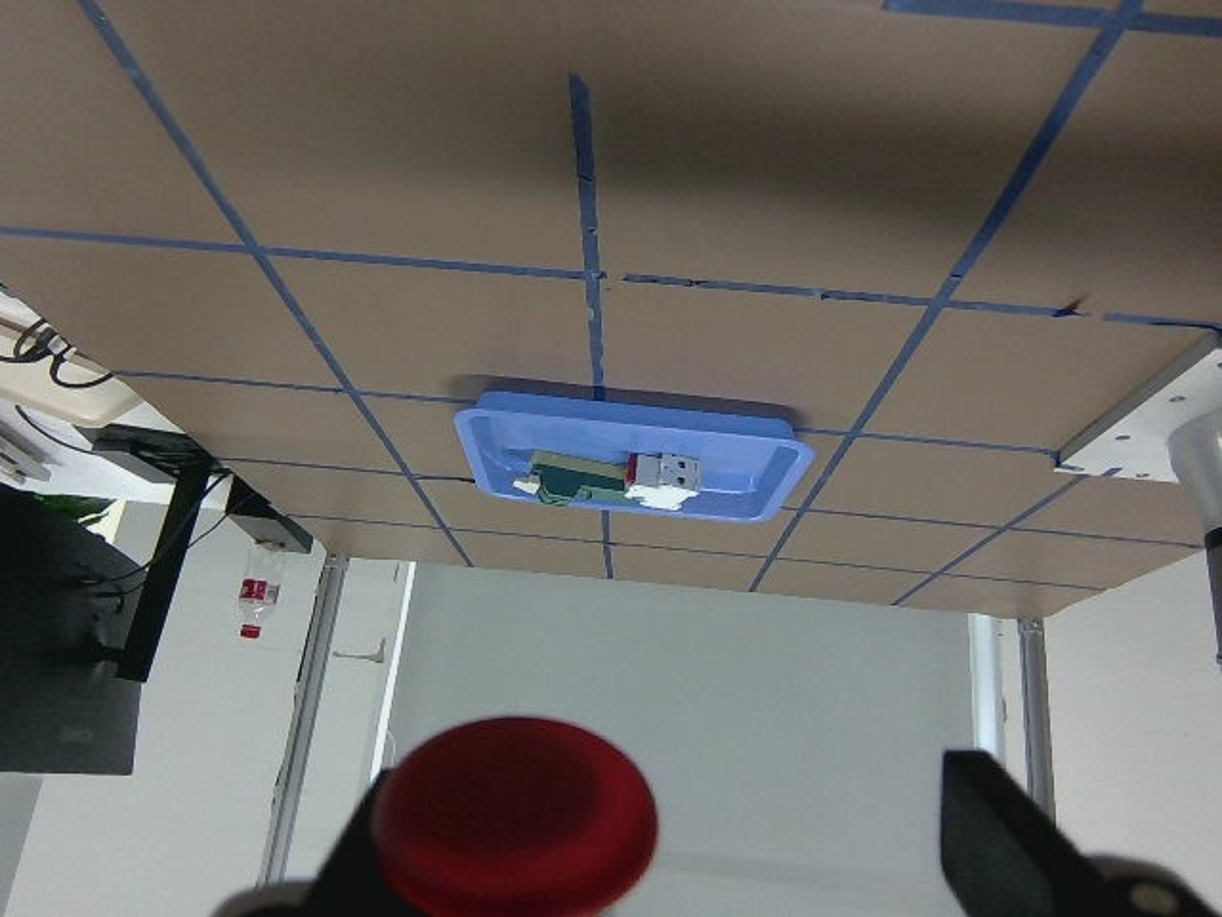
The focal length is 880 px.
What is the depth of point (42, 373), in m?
0.99
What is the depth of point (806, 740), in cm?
210.8
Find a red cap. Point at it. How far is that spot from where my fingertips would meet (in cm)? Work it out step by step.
Where the fingertips would meet: pixel (681, 784), depth ≈ 16.0 cm
Red cap: pixel (516, 816), depth ≈ 12.2 cm
Ahead = object depth - fingertip depth = 12.2 - 16.0 = -3.8 cm
Right of the fingertips ≈ -2.5 cm
Down from the fingertips ≈ -1.0 cm
Total distance = √(ahead² + right² + down²) = √((-3.8)² + (-2.5)² + (-1.0)²) = 4.7 cm
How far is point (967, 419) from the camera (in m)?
0.78
